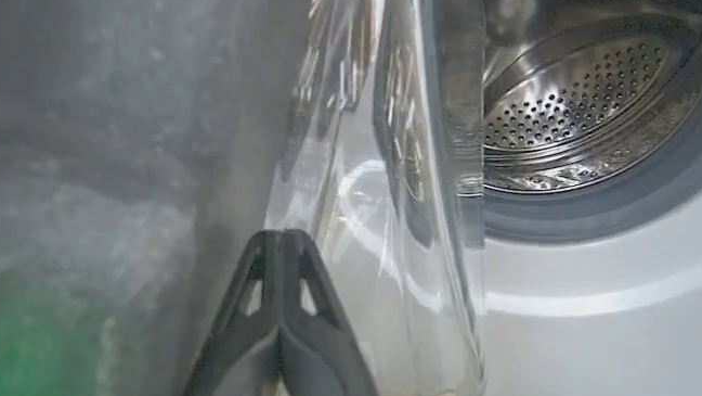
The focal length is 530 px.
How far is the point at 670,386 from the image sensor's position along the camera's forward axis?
0.60m

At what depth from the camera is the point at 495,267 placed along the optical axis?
1.928ft

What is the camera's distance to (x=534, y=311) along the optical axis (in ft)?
1.93

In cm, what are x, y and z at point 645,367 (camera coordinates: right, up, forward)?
(31.3, -18.2, 59.3)

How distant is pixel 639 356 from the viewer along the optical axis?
0.59 metres

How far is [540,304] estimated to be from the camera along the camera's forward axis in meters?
0.59

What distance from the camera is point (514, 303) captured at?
59.3 cm

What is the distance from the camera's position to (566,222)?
0.55 m

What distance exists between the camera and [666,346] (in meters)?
0.58

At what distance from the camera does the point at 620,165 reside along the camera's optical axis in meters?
0.56
